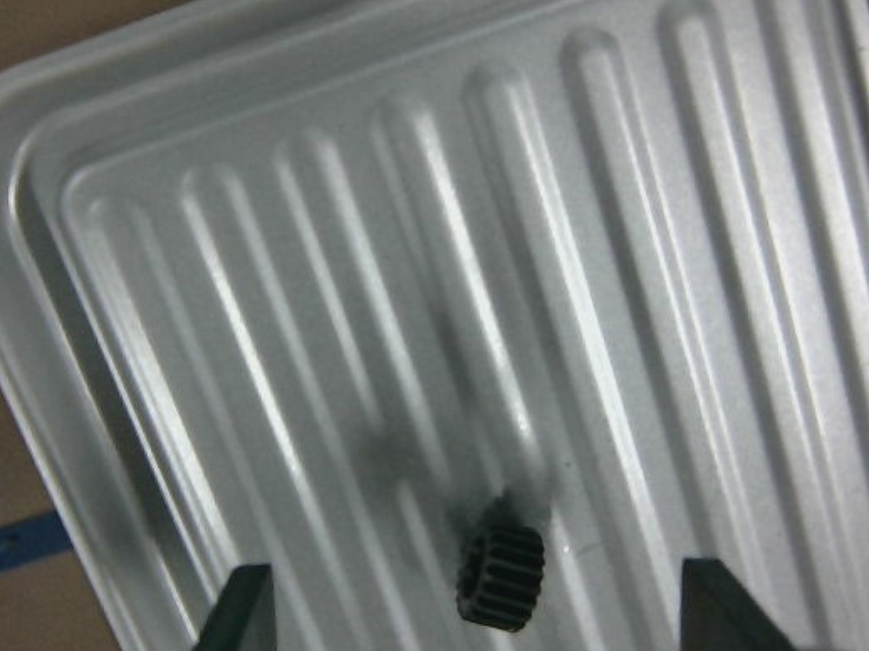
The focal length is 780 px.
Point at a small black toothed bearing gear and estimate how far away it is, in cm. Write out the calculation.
Location: (500, 579)
Edges: (492, 626), (510, 524)
Size in pixels = √((510 − 492)² + (626 − 524)²) = 104 px
True size ≈ 2.1 cm
Distance = focal length × true size / size in pixels = 780 × 2.1 / 104 = 15.8 cm
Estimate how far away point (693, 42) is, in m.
0.157
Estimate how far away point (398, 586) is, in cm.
17.7
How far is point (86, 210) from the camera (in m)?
0.159
